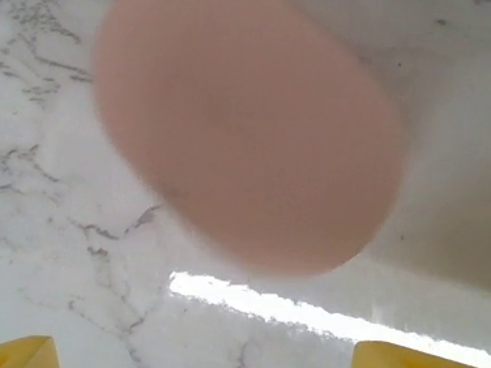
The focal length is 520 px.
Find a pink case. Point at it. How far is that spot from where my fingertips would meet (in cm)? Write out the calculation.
Where the fingertips would meet: at (204, 361), depth ~ 9.3 cm
Pink case: at (248, 116), depth ~ 11.1 cm
Forward = object depth - fingertip depth = 11.1 - 9.3 = 1.8 cm
Right of the fingertips ~ 1.0 cm
Down from the fingertips ~ -4.6 cm
Straight-line distance = sqrt(forward**2 + right**2 + down**2) = sqrt(1.8**2 + 1.0**2 + (-4.6)**2) = 5.0 cm
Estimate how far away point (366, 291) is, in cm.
11.2
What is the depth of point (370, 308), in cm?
11.3
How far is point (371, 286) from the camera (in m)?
0.111
